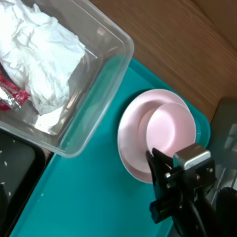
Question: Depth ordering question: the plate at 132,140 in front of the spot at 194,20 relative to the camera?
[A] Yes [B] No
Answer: [A]

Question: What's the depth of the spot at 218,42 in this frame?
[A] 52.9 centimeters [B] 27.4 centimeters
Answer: [A]

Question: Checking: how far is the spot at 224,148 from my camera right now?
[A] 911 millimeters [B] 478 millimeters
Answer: [B]

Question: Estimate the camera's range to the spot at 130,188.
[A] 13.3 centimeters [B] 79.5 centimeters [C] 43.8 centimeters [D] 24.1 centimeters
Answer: [C]

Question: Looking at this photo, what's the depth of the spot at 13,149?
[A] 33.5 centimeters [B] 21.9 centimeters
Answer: [A]

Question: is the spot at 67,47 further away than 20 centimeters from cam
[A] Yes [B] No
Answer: [A]

